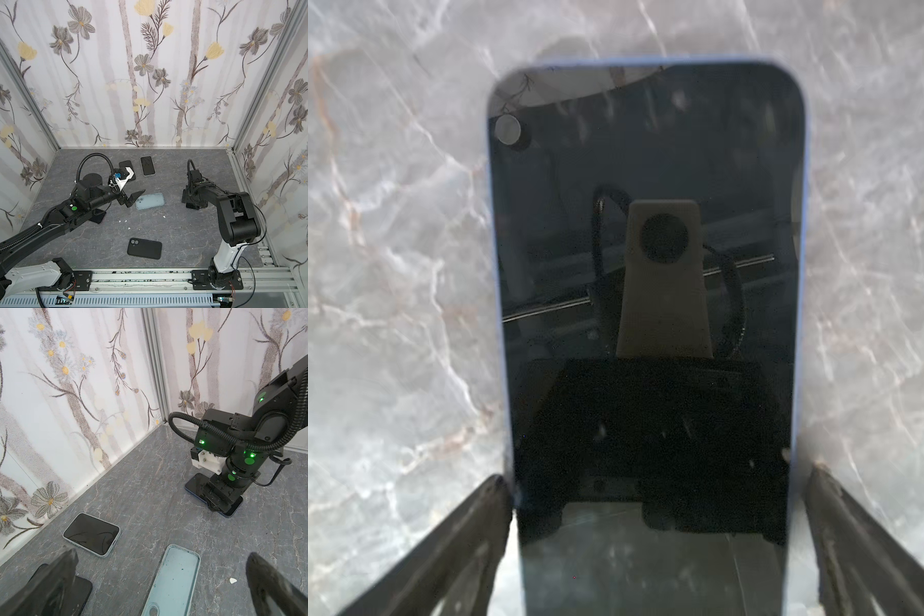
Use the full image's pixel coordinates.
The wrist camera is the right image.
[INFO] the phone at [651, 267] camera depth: 8.7 centimeters
